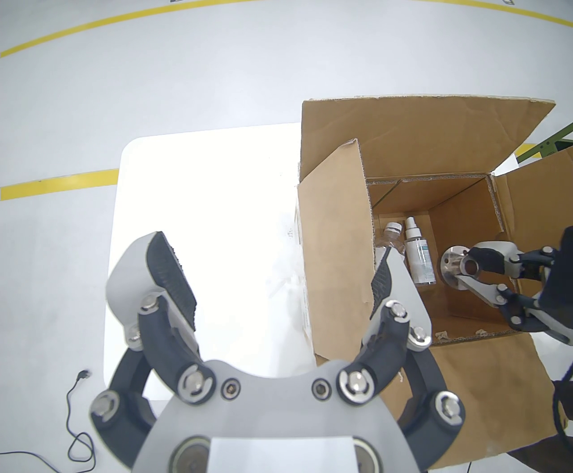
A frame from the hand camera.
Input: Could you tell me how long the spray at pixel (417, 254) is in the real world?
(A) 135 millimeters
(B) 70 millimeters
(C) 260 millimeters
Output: A
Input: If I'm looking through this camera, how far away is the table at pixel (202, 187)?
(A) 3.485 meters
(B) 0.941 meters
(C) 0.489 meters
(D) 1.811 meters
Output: C
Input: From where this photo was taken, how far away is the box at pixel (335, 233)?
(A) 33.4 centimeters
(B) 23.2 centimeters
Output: B
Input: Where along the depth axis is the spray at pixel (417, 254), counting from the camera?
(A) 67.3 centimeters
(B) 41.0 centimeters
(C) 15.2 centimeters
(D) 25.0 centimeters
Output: B
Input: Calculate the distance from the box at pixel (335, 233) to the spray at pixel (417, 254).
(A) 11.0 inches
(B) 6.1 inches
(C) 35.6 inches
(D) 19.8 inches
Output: A
